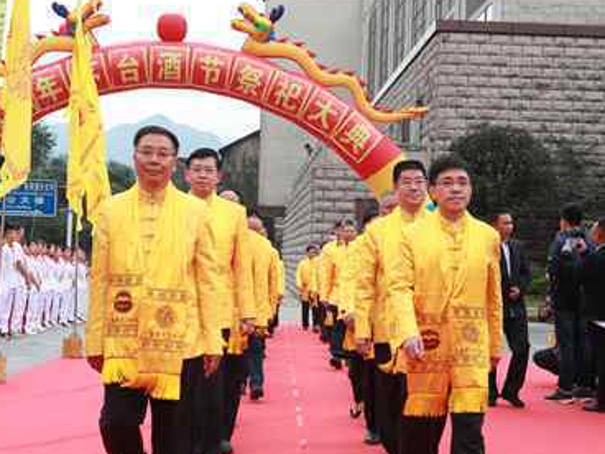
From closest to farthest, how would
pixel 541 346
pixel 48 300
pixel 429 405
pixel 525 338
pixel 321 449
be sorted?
pixel 429 405, pixel 321 449, pixel 525 338, pixel 541 346, pixel 48 300

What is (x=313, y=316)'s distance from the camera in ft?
84.3

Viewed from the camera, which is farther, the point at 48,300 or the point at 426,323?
the point at 48,300

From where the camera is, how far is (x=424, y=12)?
42028 mm

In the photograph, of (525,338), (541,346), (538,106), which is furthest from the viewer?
(538,106)

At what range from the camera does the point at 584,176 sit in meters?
30.2

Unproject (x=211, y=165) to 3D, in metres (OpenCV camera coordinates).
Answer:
(-0.55, -0.37, 7.54)

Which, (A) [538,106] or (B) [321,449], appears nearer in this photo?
(B) [321,449]

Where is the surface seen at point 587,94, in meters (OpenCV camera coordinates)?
(6.93, -3.22, 30.37)

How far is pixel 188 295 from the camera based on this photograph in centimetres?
574

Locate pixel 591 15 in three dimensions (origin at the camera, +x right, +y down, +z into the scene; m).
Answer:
(7.36, -5.39, 31.82)

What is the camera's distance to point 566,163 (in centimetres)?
2975

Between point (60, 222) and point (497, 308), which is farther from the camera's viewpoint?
point (60, 222)

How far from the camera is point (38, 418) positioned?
9.98m

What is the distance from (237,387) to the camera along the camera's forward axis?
8629 millimetres

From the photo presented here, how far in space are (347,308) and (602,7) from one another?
77.7ft

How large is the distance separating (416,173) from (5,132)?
5.65 m

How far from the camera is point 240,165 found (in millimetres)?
75728

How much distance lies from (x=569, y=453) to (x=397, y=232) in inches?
113

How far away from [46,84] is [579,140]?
14300 millimetres

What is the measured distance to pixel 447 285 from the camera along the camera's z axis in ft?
19.9

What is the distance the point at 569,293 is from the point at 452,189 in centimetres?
619

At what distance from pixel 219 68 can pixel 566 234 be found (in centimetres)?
1088
